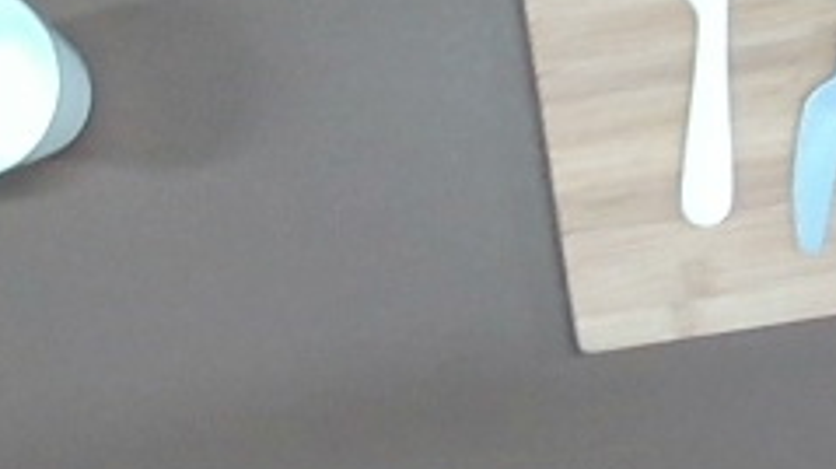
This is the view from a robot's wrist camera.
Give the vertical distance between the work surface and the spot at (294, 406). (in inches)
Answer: 0.0
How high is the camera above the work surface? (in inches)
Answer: 24.3
